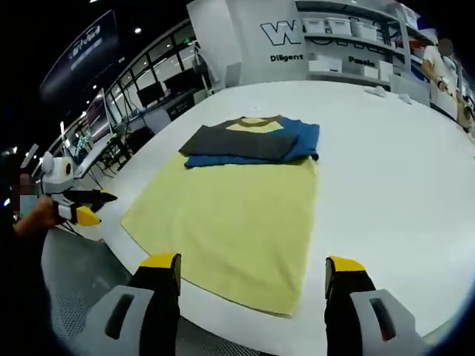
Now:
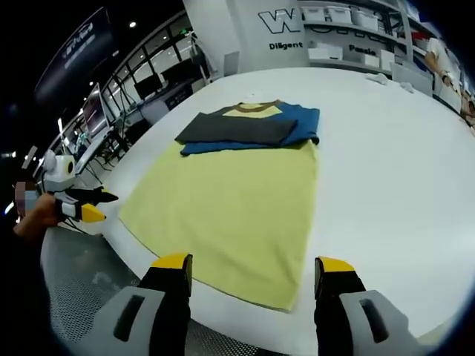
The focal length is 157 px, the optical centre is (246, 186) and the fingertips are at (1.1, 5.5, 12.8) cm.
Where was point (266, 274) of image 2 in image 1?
[268, 282]
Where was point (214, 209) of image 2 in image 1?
[217, 220]
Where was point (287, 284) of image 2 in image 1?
[288, 291]
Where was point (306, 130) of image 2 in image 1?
[306, 147]
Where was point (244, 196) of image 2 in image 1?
[247, 210]
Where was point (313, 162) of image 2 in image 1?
[313, 178]
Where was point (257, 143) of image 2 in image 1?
[259, 158]
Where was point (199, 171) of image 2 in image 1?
[202, 183]
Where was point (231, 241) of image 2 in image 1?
[234, 251]
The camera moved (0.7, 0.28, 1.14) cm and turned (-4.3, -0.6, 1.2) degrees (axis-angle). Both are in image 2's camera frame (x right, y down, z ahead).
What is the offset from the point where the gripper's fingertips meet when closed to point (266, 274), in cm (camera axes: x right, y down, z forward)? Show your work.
Match in image 1: (268, 282)
Lens distortion: too large to triangulate
Estimated depth ≈ 13.9 cm
Right of the camera ≈ 2.0 cm
Down from the camera ≈ 8.8 cm
From the fingertips = (right, down, depth) − fingertips = (2.0, 8.8, 13.9) − (1.1, 5.5, 12.8) = (0.9, 3.3, 1.1) cm
Between the fingers? no
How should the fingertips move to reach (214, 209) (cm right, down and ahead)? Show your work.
Match in image 1: (217, 220)
Lens distortion: small
Without the rotation = (217, 220) rotated by (4.3, 0.6, -1.2) degrees = (220, 208)
Disparity in x = 220 − 214 = 6 px, too small to triangulate
Estimated depth ≈ 20.9 cm
Right of the camera ≈ -4.4 cm
Down from the camera ≈ 3.2 cm
From the fingertips = (right, down, depth) − fingertips = (-4.4, 3.2, 20.9) − (1.1, 5.5, 12.8) = (-5.5, -2.3, 8.1) cm
Between the fingers? no
